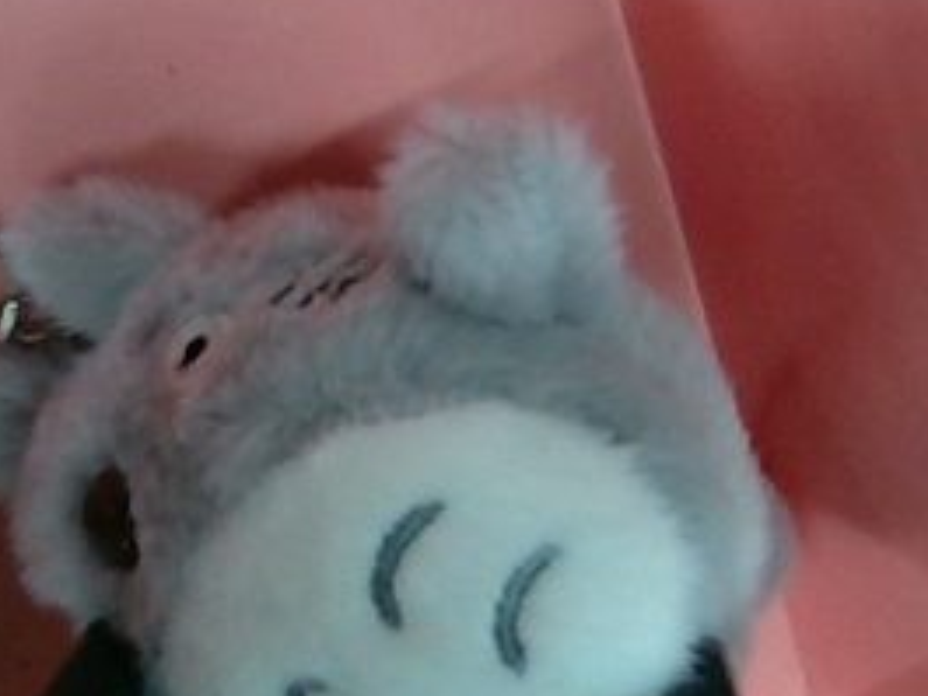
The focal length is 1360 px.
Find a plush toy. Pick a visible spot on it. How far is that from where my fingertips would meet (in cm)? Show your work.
Where the fingertips would meet: pixel (398, 673), depth ≈ 16.4 cm
Plush toy: pixel (414, 505), depth ≈ 12.7 cm
Forward = object depth − fingertip depth = 12.7 − 16.4 = -3.7 cm
Right of the fingertips ≈ 0.4 cm
Down from the fingertips ≈ -2.9 cm
Distance = √(forward² + right² + down²) = √((-3.7)² + 0.4² + (-2.9)²) = 4.7 cm
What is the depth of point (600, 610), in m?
0.127
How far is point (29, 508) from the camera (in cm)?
15.3
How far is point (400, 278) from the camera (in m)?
0.139
